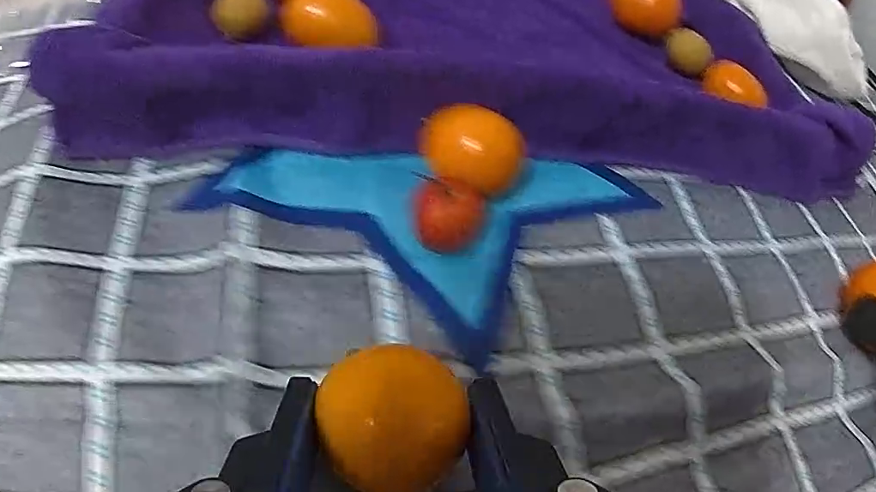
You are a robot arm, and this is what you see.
> Where in the image do you see a small red fruit, and how far from the camera (in centimetres)?
[448, 213], 15.4 centimetres
